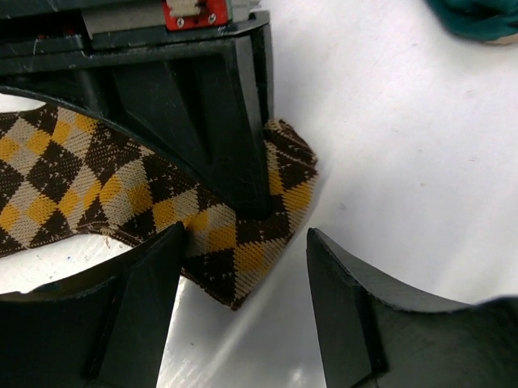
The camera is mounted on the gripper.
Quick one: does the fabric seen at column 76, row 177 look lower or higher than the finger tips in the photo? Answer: Higher.
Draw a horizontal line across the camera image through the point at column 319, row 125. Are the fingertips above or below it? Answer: Below.
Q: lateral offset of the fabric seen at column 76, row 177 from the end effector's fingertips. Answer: 9.2 cm to the left.
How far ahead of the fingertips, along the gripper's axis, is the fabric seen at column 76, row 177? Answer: About 3.3 cm.
